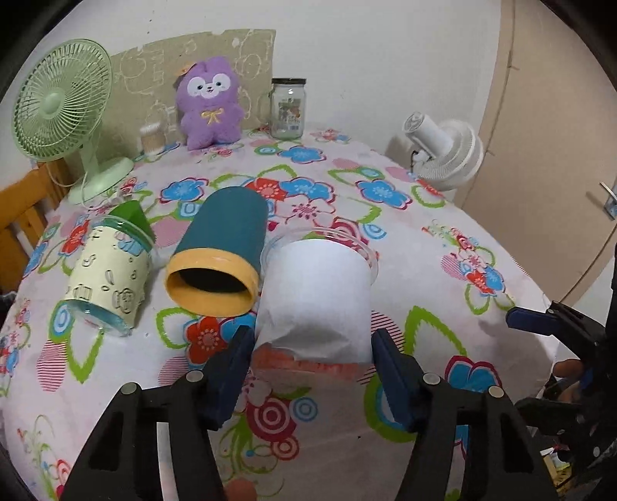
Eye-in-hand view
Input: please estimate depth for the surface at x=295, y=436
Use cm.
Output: 11.6 centimetres
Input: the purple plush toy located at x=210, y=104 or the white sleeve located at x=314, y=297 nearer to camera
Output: the white sleeve
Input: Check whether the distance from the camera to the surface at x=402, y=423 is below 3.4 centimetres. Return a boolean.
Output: false
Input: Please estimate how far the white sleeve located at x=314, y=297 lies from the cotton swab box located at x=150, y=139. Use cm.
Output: 53.6 centimetres
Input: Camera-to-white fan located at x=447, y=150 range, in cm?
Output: 60.1 centimetres
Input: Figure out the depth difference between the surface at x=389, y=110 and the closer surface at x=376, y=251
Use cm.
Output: 42.0 centimetres
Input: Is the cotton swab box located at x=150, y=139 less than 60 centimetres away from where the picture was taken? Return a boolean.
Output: true
